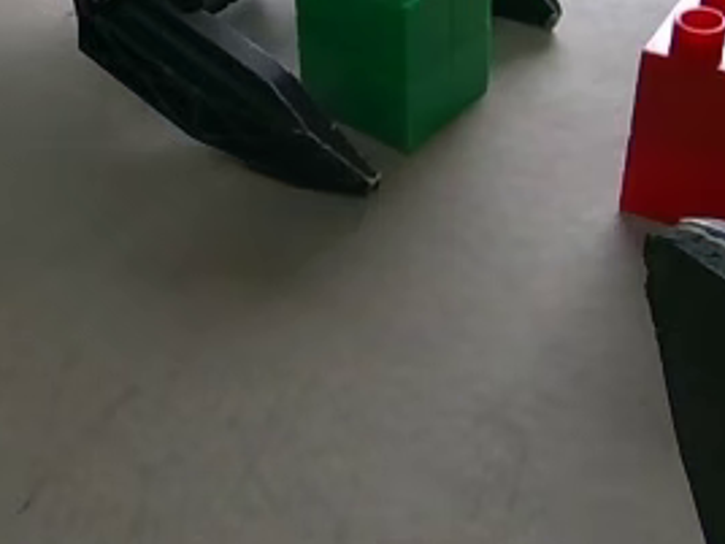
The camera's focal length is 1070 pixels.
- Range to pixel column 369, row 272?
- 21.6 cm
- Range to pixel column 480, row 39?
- 24.4 cm
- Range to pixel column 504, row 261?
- 21.7 cm
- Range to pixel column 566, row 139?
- 24.4 cm
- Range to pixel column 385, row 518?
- 17.7 cm
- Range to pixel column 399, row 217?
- 22.7 cm
